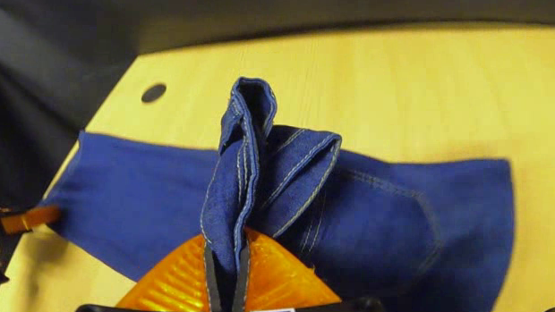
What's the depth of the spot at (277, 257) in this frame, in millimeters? 118 millimeters
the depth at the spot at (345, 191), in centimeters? 25.0 centimeters
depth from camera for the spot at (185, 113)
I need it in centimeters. 40.6 centimeters
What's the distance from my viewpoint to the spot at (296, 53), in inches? 16.4 inches
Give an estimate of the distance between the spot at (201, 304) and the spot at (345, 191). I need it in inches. 7.4 inches
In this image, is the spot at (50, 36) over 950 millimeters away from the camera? No
